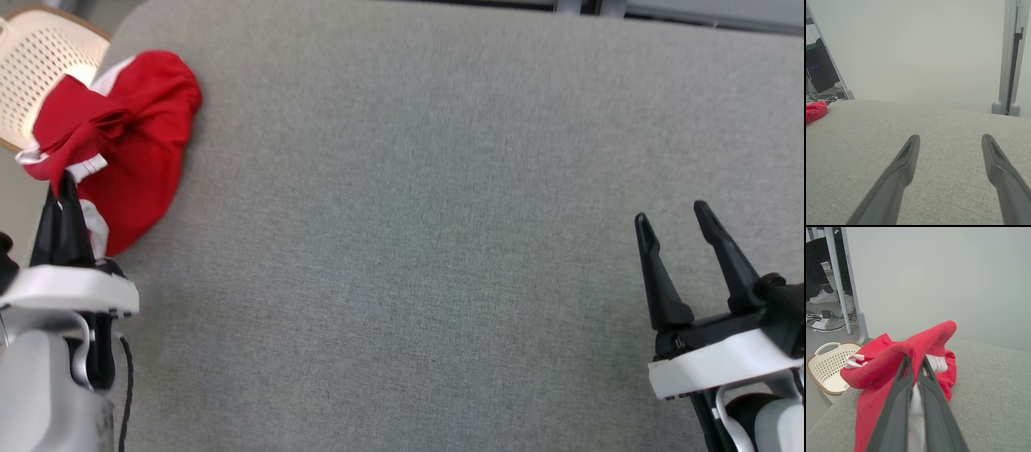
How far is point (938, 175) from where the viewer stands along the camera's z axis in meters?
0.201

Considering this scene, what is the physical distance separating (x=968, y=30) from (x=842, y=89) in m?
1.869

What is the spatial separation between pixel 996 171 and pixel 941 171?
5.70 inches

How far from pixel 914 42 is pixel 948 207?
0.675 metres

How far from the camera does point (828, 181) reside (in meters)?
0.243

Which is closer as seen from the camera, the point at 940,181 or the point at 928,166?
the point at 940,181

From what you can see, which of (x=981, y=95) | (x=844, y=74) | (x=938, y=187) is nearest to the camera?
(x=938, y=187)

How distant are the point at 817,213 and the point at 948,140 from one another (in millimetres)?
201

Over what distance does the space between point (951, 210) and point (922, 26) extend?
661 mm

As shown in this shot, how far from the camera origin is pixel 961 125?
299mm

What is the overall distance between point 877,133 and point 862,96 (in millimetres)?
857

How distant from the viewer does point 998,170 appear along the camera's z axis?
0.069m

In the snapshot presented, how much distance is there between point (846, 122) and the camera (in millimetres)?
414

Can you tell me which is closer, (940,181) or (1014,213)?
(1014,213)

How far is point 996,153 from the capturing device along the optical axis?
3.12 inches

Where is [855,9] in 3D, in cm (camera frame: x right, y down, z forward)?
(-28.2, -46.7, 78.5)

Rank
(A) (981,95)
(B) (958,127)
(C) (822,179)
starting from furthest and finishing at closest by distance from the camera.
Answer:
1. (A) (981,95)
2. (B) (958,127)
3. (C) (822,179)

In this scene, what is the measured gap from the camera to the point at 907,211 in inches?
6.69

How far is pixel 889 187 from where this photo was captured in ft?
0.220

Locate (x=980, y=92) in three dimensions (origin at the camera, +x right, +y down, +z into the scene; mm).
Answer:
(262, -87, 635)

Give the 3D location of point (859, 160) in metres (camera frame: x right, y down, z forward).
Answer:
(-0.097, 0.079, 0.269)

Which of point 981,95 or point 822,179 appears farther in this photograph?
point 981,95

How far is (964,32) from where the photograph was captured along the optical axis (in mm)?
558
